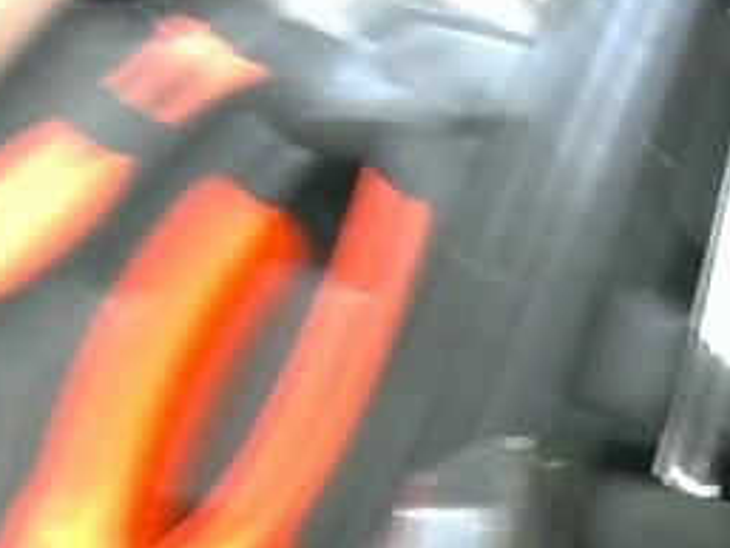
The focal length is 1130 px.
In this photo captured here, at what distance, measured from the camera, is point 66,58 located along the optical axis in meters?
0.229

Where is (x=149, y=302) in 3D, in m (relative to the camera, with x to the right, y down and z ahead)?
(-0.032, 0.005, 0.180)

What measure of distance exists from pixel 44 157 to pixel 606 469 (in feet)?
0.406

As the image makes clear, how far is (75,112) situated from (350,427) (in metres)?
0.101

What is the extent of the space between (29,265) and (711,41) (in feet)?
0.382

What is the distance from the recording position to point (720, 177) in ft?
0.532

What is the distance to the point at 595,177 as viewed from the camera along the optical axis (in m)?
0.157

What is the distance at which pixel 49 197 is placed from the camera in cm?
20.6

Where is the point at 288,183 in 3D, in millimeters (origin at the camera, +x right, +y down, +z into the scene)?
(-12, -14, 190)

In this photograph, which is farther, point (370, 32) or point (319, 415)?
point (370, 32)

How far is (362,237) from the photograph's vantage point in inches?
7.14

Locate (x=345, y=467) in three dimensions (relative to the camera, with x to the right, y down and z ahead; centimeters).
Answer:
(-0.2, 2.4, 14.1)

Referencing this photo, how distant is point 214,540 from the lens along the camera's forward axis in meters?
0.146

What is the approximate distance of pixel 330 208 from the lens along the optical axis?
191 millimetres

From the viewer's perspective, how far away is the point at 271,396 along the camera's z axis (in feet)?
0.548

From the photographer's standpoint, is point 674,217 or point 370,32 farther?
point 370,32

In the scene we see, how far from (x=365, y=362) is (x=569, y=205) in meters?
0.036

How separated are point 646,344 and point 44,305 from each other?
100mm

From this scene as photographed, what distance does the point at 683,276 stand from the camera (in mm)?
151

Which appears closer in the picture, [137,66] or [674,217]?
[674,217]

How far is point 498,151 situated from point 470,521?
0.327ft
